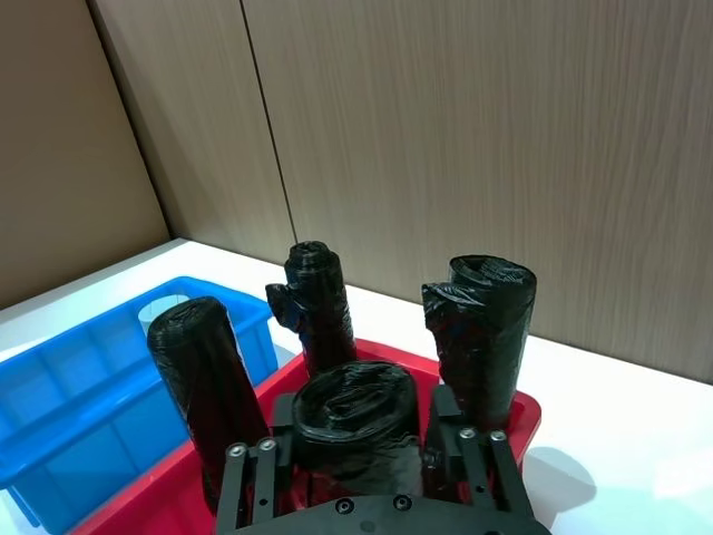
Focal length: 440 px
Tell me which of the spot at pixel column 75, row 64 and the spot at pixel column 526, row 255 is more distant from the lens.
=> the spot at pixel column 75, row 64
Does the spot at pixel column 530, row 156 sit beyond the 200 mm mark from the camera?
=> Yep
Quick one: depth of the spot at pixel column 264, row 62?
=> 530 mm from the camera.
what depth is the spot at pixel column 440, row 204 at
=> Estimated at 444 mm.
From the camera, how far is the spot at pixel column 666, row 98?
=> Roughly 289 mm from the viewpoint.
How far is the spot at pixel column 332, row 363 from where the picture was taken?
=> Roughly 311 mm.
